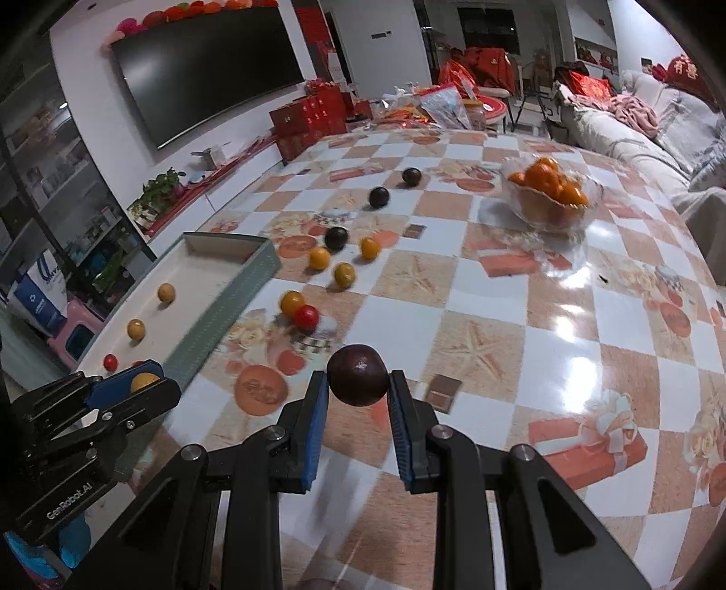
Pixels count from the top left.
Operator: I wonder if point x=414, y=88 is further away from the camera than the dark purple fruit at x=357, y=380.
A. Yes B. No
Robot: A
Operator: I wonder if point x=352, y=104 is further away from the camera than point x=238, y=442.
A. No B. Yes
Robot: B
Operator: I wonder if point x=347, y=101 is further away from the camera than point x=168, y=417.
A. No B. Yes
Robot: B
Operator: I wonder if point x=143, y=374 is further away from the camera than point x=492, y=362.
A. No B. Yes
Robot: A
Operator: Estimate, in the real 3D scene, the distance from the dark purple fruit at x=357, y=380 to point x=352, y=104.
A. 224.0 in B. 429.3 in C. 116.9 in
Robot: C
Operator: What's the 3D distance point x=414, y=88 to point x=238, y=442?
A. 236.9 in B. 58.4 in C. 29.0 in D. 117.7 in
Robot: B
